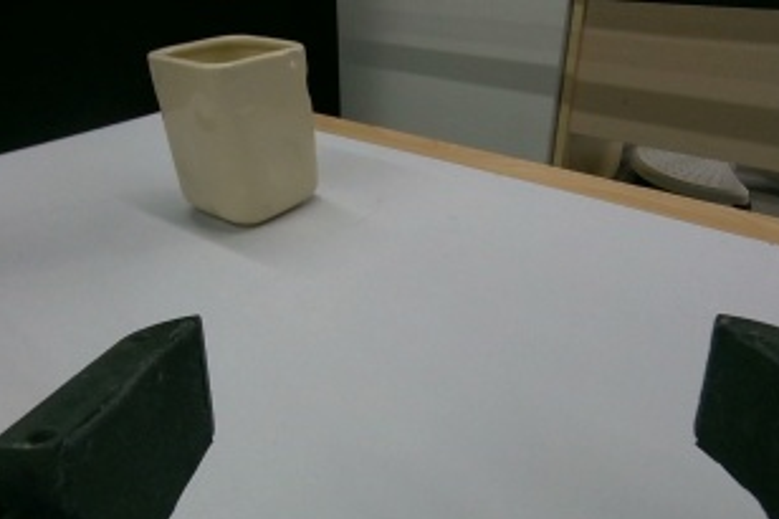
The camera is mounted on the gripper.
Input: To pick up the cup at pixel (231, 79), how wide is it across?
Output: 9.6 cm
Input: Actual length of the cup at pixel (231, 79), please.
Output: 13.7 cm
Input: What's the depth of the cup at pixel (231, 79) in this frame?
Output: 32.0 cm
